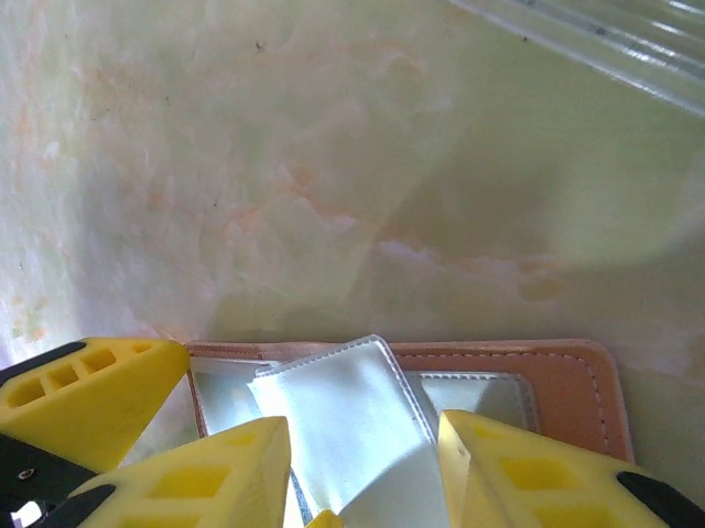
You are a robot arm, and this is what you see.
The actual distance between the surface at <672, 490> and the surface at <662, 46> is close to 65 millimeters.
The surface at <484, 350> has a depth from the camera of 91 millimeters.
The surface at <368, 300> sits 113 millimeters from the camera.
